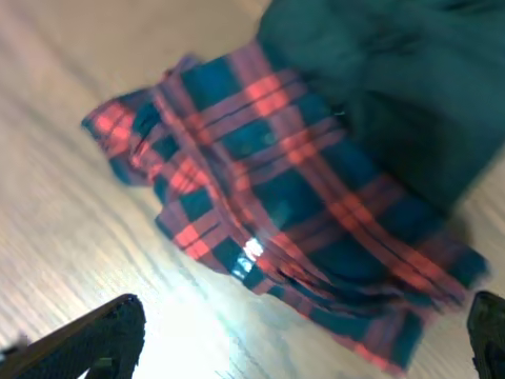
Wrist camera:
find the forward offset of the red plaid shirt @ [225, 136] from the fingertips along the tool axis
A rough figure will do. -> Something like 0.22 m.
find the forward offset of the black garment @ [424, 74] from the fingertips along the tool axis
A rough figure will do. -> Something like 0.27 m.
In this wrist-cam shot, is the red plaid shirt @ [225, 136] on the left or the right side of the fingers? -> I'd say left.
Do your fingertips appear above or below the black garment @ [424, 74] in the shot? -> The fingertips appear below the black garment @ [424, 74] in the shot.
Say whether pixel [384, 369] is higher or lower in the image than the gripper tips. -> Pixel [384, 369] is lower in the image.
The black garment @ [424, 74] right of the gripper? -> yes
